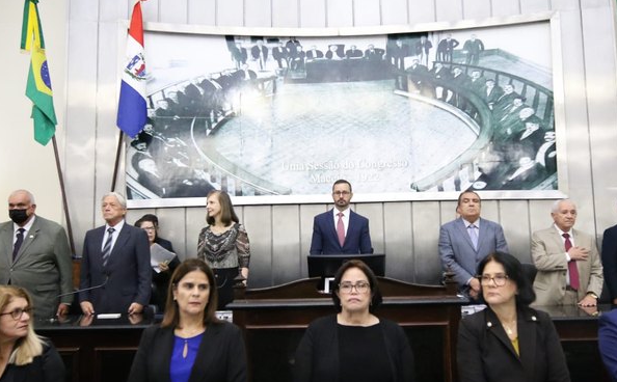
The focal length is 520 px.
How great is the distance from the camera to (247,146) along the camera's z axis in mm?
5381

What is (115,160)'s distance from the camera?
5.37 m

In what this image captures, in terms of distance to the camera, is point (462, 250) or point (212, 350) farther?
point (462, 250)

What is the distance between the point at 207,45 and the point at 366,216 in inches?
95.4

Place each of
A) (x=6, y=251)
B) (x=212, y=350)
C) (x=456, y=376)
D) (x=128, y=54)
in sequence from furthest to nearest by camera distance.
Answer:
(x=128, y=54), (x=6, y=251), (x=456, y=376), (x=212, y=350)

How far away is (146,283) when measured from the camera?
12.2 feet

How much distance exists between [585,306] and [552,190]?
201 cm

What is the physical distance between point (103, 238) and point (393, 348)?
8.49 ft

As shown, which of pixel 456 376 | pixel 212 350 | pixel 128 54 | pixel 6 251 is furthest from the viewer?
pixel 128 54

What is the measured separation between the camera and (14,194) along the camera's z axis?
3.89 m

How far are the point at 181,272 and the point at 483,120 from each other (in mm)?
3997

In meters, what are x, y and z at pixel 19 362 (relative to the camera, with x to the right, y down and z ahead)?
(-1.11, 0.66, 2.05)

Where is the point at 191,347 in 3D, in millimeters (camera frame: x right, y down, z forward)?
(-452, 609, 2031)

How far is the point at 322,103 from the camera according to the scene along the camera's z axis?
5437mm

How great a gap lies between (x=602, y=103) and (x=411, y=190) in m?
2.14

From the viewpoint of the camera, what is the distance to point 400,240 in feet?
17.3

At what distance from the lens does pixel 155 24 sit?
556 centimetres

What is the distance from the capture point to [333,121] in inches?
212

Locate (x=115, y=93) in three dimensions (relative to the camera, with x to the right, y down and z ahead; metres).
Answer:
(-1.97, -0.99, 5.54)

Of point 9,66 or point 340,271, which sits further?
point 9,66

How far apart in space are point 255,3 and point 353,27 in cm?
108

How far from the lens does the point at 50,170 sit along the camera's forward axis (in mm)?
5830

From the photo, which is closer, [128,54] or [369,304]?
[369,304]
